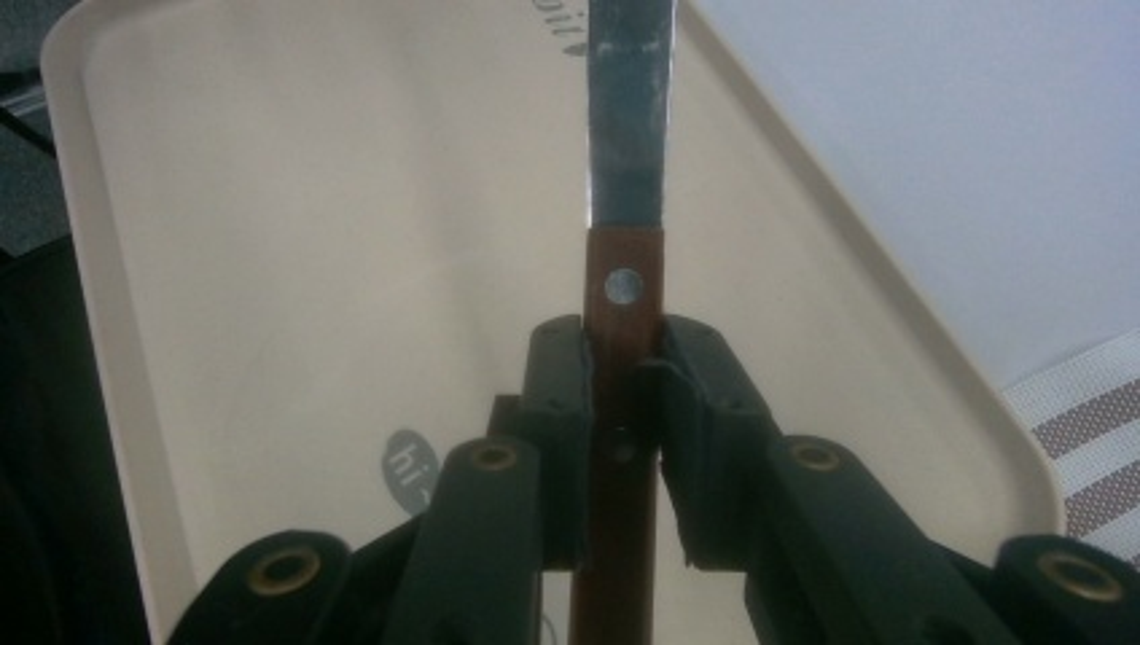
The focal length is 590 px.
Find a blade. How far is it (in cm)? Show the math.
Location: (643, 57)
Edges: (590, 114), (665, 114)
Size in pixels = 665 - 590 = 75 px
Physical size ≈ 1.1 cm
Distance from the camera = focal length * physical size / size in pixels = 590 * 1.1 / 75 = 8.7 cm
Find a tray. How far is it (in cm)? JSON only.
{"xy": [321, 151], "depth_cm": 24.4}
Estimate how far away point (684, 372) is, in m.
0.08
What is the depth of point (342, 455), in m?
0.20
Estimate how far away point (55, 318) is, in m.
0.30
